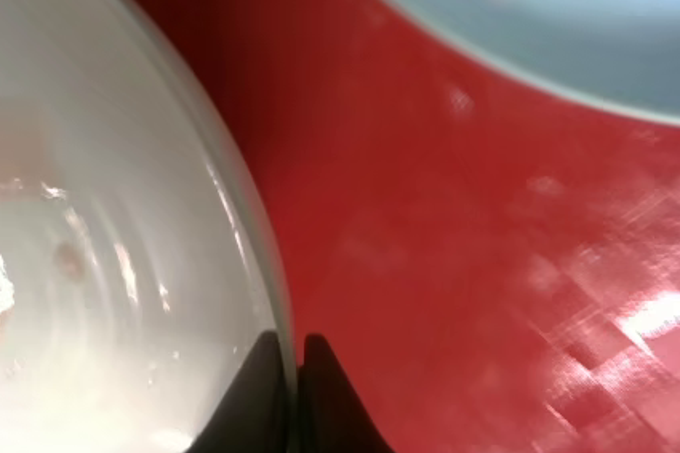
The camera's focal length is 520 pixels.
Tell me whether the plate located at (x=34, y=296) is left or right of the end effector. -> I'd say left.
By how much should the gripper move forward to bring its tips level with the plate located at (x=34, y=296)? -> Around 2.1 cm to go.
